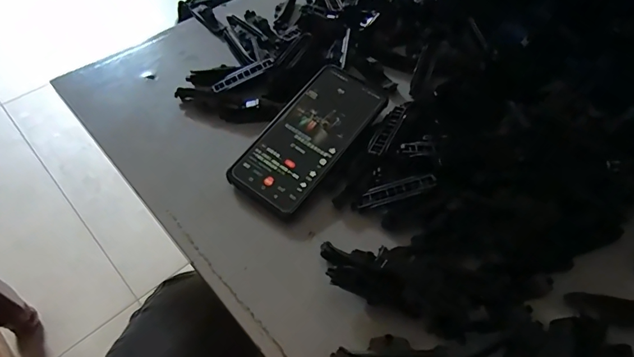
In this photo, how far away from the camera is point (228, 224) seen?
390 mm

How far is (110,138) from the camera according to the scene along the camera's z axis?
45.8 cm

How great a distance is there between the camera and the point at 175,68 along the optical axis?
1.705 feet

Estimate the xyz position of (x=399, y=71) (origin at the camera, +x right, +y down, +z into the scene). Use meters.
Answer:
(0.097, -0.127, 0.511)

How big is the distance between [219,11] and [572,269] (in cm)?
51.7

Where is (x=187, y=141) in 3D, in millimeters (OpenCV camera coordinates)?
(-137, -39, 454)

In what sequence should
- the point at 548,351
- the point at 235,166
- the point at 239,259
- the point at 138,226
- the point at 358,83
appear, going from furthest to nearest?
1. the point at 138,226
2. the point at 358,83
3. the point at 235,166
4. the point at 239,259
5. the point at 548,351

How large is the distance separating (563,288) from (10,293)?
35.89 inches

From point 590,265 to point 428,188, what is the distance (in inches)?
5.84

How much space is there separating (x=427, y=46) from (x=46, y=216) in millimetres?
1029

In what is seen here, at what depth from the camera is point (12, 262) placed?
1.006 metres

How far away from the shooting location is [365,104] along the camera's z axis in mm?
442

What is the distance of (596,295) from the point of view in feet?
1.153

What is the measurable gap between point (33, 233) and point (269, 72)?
900 mm

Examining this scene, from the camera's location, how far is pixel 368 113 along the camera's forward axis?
0.436 meters

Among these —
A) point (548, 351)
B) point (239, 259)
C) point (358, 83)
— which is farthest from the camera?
point (358, 83)

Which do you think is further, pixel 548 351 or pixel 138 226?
pixel 138 226

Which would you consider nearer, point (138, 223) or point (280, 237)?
point (280, 237)

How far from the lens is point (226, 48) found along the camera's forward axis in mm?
546

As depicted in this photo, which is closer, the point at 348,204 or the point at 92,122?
the point at 348,204

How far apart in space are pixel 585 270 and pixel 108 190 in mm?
1029

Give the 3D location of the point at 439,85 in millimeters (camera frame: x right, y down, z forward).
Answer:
(139, -107, 492)

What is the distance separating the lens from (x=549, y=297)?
349 mm
